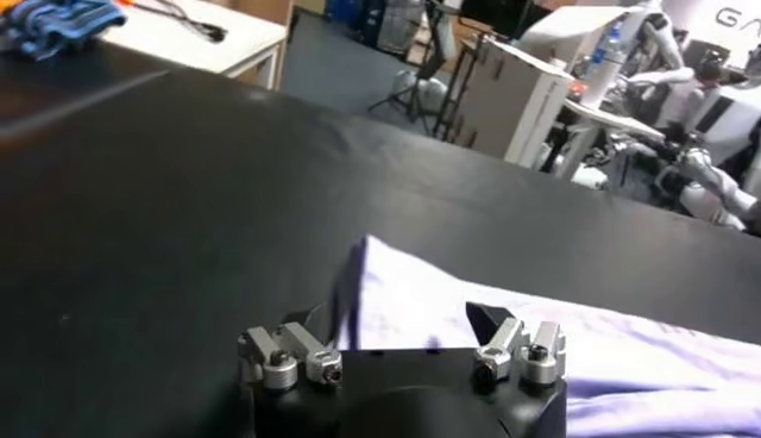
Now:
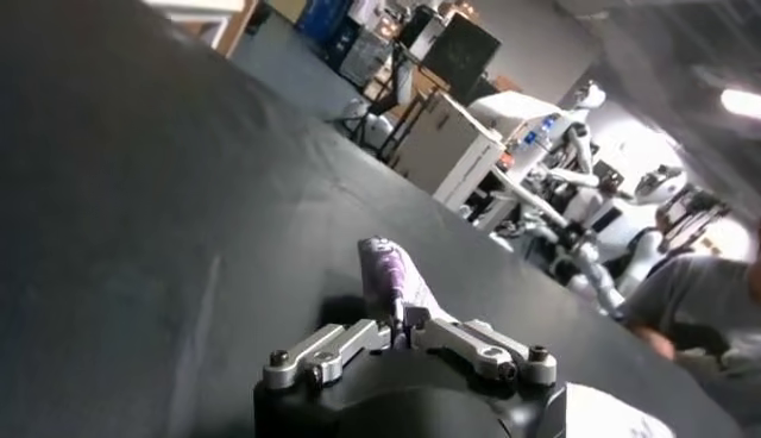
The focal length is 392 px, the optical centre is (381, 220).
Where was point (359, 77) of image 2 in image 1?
[399, 46]
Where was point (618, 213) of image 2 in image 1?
[728, 103]
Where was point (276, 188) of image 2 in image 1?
[377, 207]
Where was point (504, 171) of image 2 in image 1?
[578, 102]
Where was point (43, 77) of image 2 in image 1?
[195, 179]
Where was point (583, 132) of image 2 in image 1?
[662, 23]
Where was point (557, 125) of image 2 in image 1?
[627, 27]
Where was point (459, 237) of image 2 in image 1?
[547, 195]
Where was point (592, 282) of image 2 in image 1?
[711, 188]
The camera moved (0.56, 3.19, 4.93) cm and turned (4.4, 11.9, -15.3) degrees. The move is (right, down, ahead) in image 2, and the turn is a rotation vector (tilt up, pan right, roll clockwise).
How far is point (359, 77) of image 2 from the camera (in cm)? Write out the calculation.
Match in image 1: (399, 46)
Lens distortion: small
Without the rotation = (399, 46) rotated by (-4.4, -11.9, 15.3) degrees = (359, 80)
Disparity in y = 80 - 77 = 3 px, too small to triangulate
Estimated depth: about 603.4 cm
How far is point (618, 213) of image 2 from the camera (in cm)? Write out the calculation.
Match in image 1: (728, 103)
Lens distortion: small
Without the rotation = (728, 103) rotated by (-4.4, -11.9, 15.3) degrees = (613, 220)
Disparity in y = 220 - 213 = 7 px, too small to triangulate
Estimated depth: about 192.8 cm
